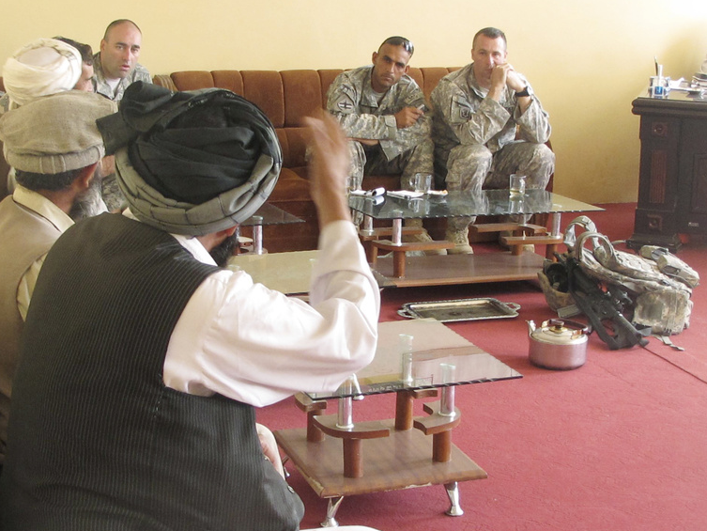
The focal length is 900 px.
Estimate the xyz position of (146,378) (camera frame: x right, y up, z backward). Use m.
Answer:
(-0.26, -0.14, -1.13)

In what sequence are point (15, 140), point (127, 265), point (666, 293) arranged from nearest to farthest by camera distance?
point (127, 265) < point (15, 140) < point (666, 293)

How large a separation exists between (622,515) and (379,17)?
424cm

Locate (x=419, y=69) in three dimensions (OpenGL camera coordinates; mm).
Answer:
(427, 1274, -5828)

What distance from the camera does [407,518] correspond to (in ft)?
7.72

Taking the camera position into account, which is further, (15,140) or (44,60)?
(44,60)

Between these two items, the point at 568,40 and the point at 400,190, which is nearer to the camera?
the point at 400,190

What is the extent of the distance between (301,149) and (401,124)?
2.44 ft

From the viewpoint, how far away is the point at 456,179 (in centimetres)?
504

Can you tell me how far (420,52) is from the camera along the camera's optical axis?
6036mm

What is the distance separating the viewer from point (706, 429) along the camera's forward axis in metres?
2.90

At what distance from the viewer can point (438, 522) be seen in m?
2.33

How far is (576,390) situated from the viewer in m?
3.21

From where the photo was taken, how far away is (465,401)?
10.1 feet

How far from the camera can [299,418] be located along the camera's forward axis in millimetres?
2927

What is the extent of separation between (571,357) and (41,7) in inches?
146

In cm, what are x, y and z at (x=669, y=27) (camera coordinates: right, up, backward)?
(232, 174, -659)

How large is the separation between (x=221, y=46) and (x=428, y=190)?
1.80 metres

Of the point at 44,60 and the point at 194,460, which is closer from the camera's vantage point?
the point at 194,460

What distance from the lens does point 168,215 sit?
121cm

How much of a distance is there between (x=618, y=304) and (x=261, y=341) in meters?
2.93

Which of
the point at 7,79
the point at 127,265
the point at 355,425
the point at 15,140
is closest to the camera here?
the point at 127,265

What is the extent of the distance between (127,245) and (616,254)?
2.97m
